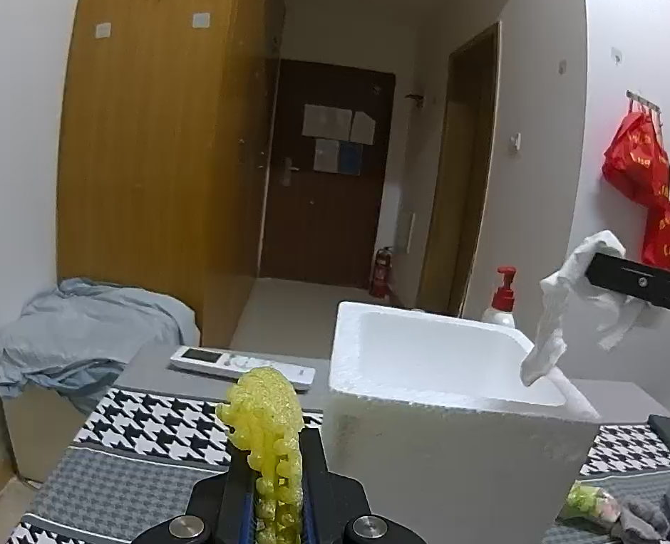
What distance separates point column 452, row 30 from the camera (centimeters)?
Approximately 276.3 centimeters
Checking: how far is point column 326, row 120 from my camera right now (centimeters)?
Approximately 385.9 centimeters
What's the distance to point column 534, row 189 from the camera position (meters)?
Approximately 1.735 meters
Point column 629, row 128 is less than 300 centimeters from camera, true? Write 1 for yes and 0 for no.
1
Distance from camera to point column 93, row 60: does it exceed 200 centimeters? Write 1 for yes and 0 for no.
0
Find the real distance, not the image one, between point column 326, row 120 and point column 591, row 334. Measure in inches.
Approximately 119.0 inches
